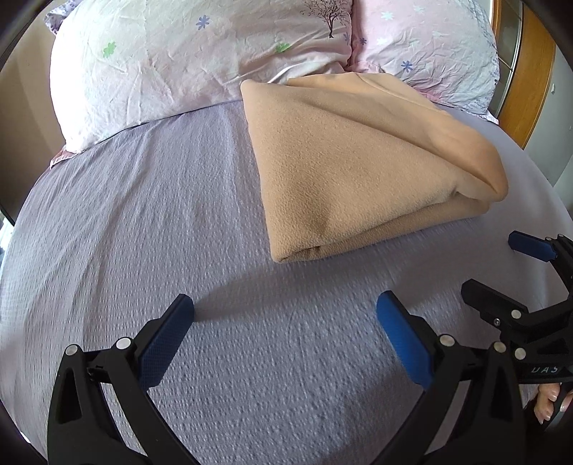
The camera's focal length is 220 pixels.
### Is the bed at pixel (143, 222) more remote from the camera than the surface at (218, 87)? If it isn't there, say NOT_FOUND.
No.

